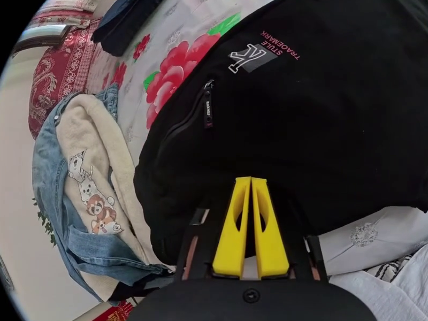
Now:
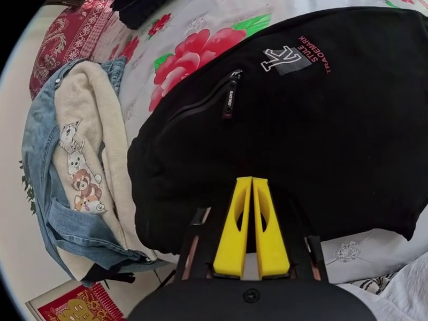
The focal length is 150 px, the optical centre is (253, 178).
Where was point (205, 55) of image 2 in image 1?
[187, 66]
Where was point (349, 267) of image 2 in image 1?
[366, 252]
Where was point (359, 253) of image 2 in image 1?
[376, 235]
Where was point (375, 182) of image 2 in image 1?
[376, 156]
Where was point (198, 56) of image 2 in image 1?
[181, 69]
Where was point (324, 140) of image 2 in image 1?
[312, 123]
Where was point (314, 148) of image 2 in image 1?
[303, 134]
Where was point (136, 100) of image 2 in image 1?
[133, 122]
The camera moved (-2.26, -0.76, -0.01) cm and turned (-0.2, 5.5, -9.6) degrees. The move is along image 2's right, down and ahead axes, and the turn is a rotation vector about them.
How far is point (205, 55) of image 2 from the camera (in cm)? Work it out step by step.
In image 1: (187, 66)
Lens distortion: too large to triangulate
Depth ≈ 20.9 cm
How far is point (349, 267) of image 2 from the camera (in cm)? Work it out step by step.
In image 1: (366, 252)
Lens distortion: too large to triangulate
Depth ≈ 18.0 cm
